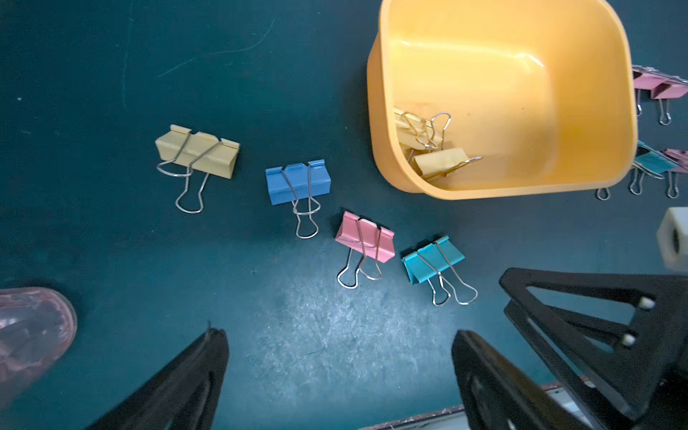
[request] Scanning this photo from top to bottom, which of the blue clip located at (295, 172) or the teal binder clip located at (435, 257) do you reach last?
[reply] the teal binder clip
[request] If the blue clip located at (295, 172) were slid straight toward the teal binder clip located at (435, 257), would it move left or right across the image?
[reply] right
